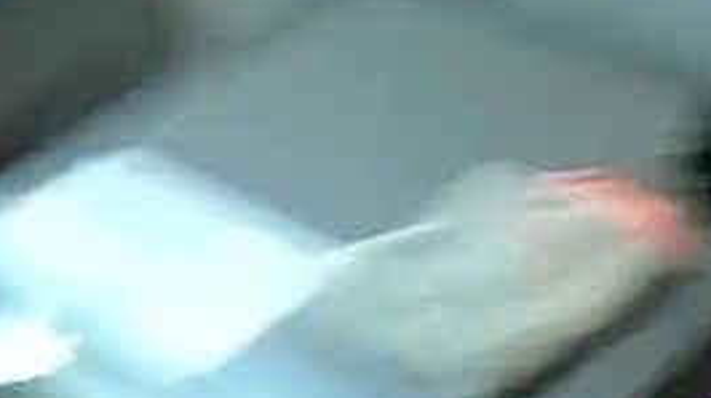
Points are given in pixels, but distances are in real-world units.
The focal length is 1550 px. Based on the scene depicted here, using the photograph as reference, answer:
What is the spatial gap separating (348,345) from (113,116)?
1.434 ft

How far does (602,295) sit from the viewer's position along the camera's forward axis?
1001 mm

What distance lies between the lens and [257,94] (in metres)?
1.384

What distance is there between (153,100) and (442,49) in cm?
25.4

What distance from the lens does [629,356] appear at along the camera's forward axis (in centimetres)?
98.8

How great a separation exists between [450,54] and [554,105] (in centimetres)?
13.0

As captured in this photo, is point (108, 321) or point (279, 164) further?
point (279, 164)

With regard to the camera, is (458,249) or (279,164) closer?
(458,249)

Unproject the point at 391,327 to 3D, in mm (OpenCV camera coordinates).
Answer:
(23, 82, 998)

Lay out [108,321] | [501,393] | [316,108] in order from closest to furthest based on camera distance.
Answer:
1. [501,393]
2. [108,321]
3. [316,108]

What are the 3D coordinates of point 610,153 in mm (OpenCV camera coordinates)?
(253, -45, 1526)

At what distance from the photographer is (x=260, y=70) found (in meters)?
1.366

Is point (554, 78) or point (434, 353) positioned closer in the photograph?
point (434, 353)

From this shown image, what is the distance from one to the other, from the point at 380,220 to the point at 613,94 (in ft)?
0.826

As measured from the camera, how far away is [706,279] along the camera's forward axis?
1.010 metres

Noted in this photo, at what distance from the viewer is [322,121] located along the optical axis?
1409 mm

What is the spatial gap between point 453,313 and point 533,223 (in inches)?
3.28

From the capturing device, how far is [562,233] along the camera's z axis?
1012mm

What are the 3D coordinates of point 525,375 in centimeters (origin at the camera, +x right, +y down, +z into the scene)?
(10.8, 11.3, 98.5)

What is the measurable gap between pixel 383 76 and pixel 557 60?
0.529 ft

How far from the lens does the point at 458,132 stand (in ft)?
4.705

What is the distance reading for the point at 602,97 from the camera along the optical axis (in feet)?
4.789

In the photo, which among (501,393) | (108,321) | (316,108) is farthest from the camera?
(316,108)
